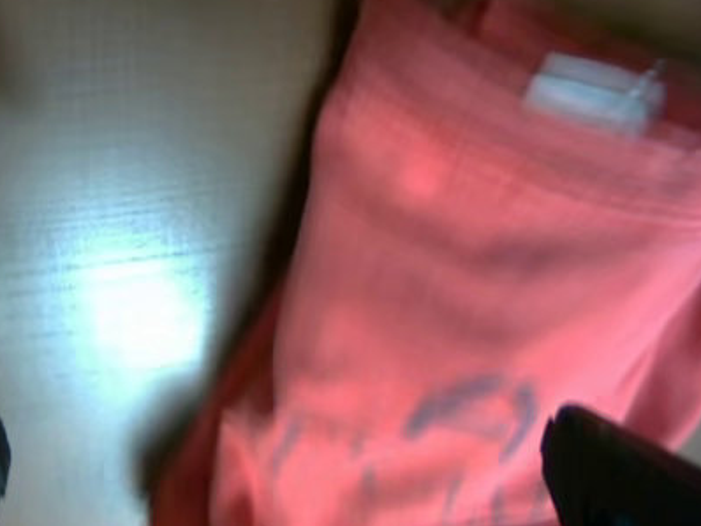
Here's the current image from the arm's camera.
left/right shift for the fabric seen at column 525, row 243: Right by 83 millimetres.
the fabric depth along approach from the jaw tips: 99 millimetres.
